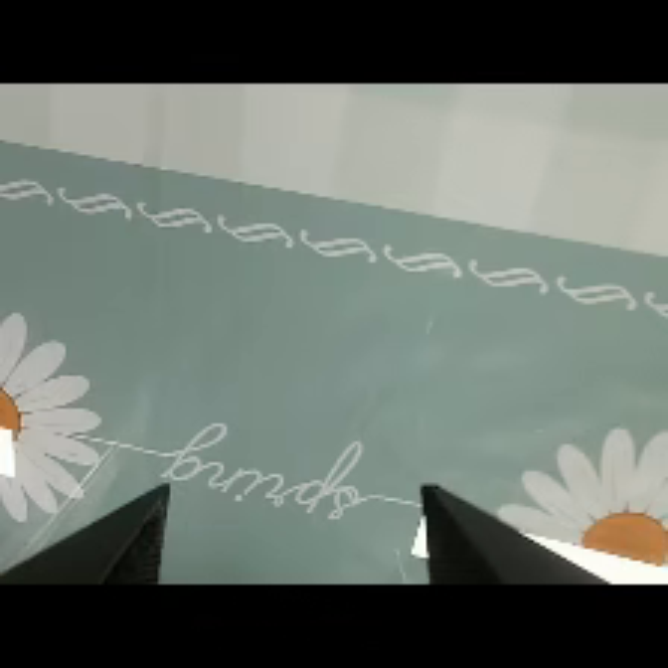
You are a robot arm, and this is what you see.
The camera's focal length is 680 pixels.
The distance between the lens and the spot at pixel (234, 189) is 293 millimetres.
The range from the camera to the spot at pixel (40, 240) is 314 millimetres.
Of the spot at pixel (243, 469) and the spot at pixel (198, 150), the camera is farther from the spot at pixel (243, 469).
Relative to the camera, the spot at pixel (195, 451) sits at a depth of 345 millimetres.
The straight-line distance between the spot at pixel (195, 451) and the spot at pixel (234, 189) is 132 millimetres.
